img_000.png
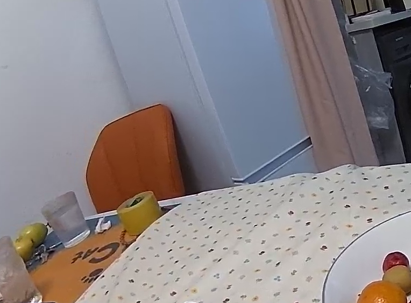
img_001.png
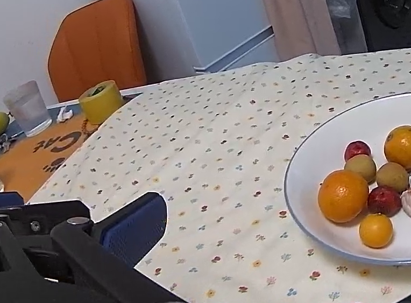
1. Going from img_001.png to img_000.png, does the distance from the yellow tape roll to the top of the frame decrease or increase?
increase
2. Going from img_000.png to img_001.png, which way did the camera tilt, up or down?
down
